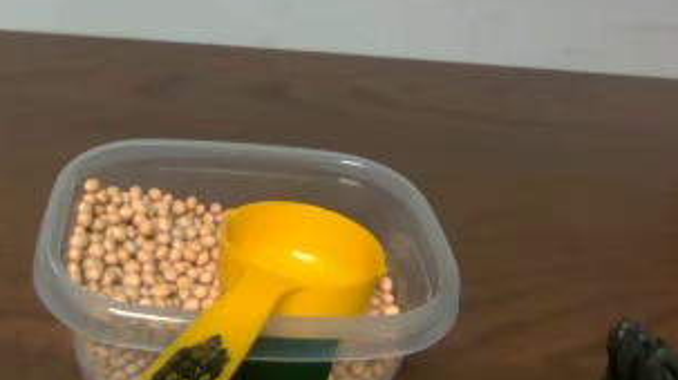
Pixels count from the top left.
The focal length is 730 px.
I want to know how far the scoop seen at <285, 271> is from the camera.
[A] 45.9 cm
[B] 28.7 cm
B
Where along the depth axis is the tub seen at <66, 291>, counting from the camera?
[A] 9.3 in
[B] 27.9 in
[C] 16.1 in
A
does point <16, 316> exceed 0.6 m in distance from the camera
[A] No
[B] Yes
A
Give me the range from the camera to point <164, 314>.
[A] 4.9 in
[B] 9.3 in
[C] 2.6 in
B
